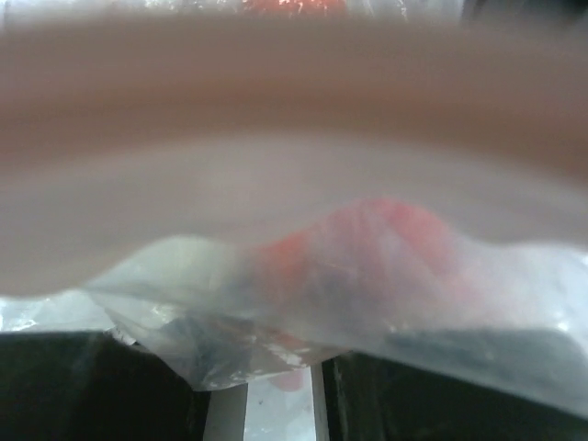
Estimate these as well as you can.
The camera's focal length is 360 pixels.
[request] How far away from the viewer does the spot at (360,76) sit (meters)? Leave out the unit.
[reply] 0.189
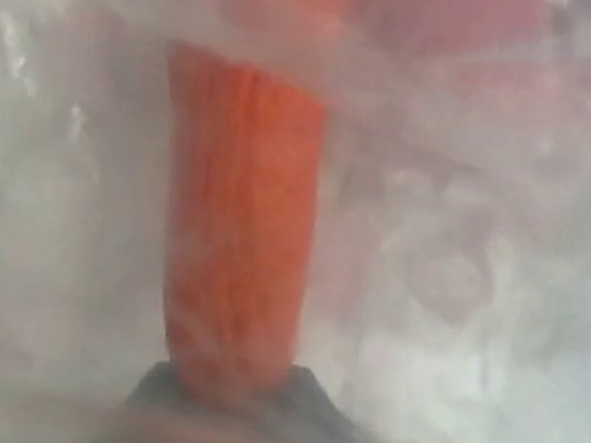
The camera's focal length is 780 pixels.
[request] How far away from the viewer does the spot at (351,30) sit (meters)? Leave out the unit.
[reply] 0.207
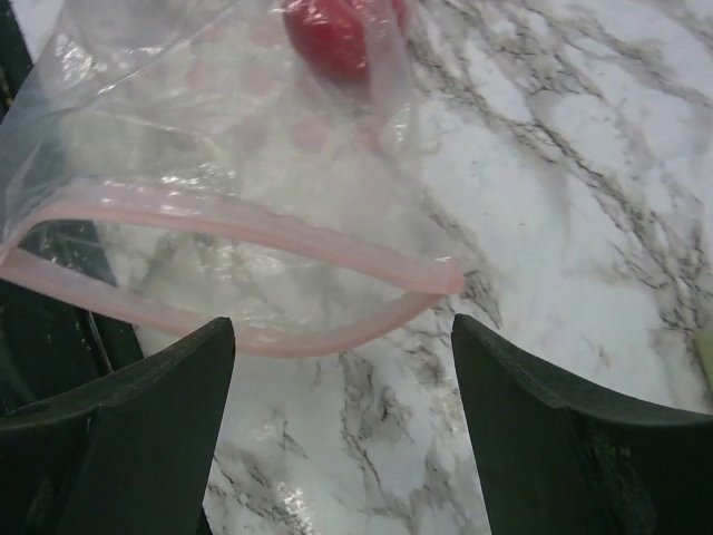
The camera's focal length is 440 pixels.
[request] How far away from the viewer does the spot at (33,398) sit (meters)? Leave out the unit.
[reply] 0.262
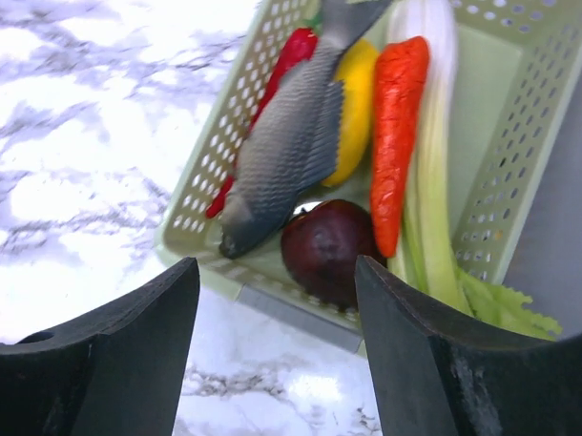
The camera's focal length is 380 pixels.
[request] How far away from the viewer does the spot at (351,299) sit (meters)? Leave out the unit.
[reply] 0.253
